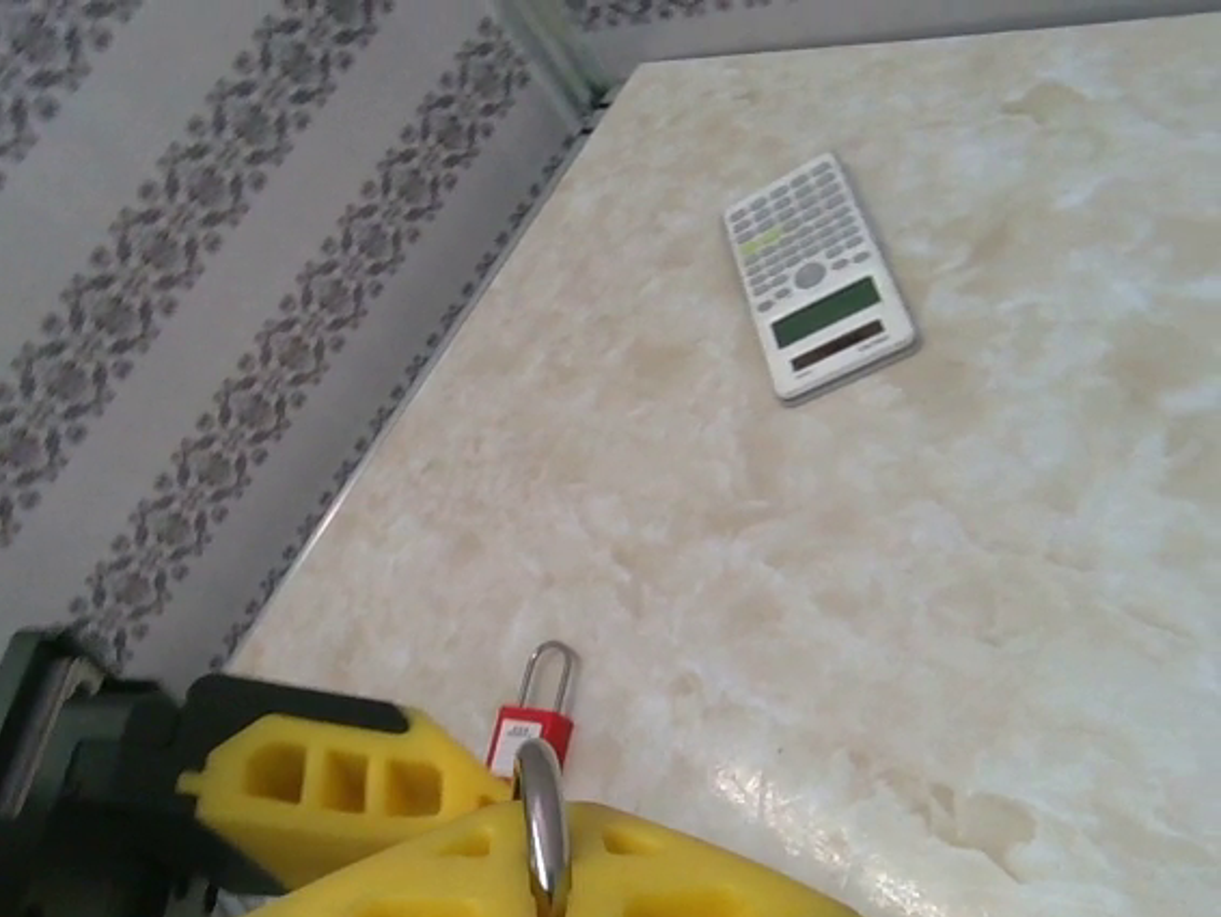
Input: If the red padlock and the calculator traded places, would the calculator then be on the right or left of the red padlock in the photo?
Output: Left
Input: If a detector's box slid from the red padlock onto the calculator by mistake, did it slide right or left?
Output: Right
